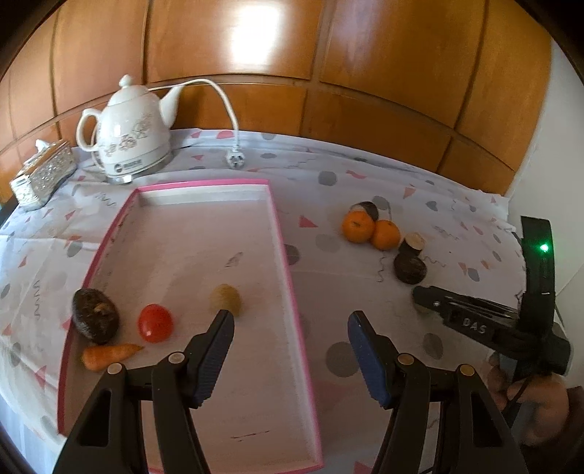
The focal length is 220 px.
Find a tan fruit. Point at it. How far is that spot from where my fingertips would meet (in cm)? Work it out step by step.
Where the fingertips would meet: pixel (289, 312), depth ≈ 13.1 cm
Tan fruit: pixel (225, 298), depth ≈ 16.3 cm
Ahead = object depth − fingertip depth = 16.3 − 13.1 = 3.2 cm
Right of the fingertips ≈ -4.9 cm
Down from the fingertips ≈ -0.1 cm
Straight-line distance = √(ahead² + right² + down²) = √(3.2² + (-4.9)² + (-0.1)²) = 5.9 cm
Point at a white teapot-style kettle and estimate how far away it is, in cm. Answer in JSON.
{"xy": [131, 135], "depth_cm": 25.9}
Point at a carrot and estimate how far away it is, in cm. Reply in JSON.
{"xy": [110, 356], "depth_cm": 11.5}
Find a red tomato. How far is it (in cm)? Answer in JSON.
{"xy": [155, 323], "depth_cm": 13.8}
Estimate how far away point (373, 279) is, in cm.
23.2
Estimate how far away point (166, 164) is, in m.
0.357
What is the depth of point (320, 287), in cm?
21.3
